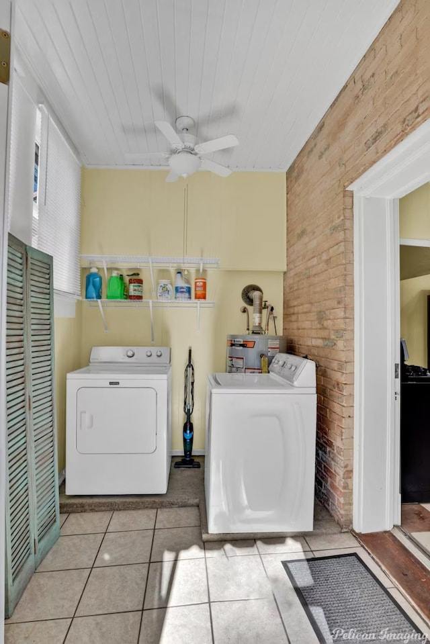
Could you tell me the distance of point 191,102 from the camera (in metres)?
2.36

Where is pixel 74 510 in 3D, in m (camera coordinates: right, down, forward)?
(-0.96, 1.28, 2.35)

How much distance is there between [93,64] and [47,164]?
714 millimetres

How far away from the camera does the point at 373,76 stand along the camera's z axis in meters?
1.87

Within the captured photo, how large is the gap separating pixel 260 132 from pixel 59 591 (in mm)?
3173

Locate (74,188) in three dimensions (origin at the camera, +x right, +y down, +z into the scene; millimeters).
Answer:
(-1223, -1161, 3004)

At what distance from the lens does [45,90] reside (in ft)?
7.50

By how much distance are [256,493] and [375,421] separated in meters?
0.83

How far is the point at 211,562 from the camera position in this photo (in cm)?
186

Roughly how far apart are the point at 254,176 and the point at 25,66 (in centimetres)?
199

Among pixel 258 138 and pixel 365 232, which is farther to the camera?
pixel 258 138

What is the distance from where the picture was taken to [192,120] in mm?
2537

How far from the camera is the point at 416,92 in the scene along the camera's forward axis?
1548mm

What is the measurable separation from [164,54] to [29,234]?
1322 mm

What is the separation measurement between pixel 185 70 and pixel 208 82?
0.55ft

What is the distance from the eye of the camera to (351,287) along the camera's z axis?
2.14 metres

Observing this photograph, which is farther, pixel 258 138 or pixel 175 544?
pixel 258 138

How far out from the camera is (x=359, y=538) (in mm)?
2016

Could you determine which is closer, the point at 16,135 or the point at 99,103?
the point at 16,135

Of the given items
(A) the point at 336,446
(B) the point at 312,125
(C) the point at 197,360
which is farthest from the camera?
(C) the point at 197,360

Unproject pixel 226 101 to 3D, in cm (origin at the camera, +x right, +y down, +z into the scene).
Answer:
(8, -151, 236)

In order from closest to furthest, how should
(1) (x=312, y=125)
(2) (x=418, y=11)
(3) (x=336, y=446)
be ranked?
(2) (x=418, y=11) < (3) (x=336, y=446) < (1) (x=312, y=125)

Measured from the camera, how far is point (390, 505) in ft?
6.75
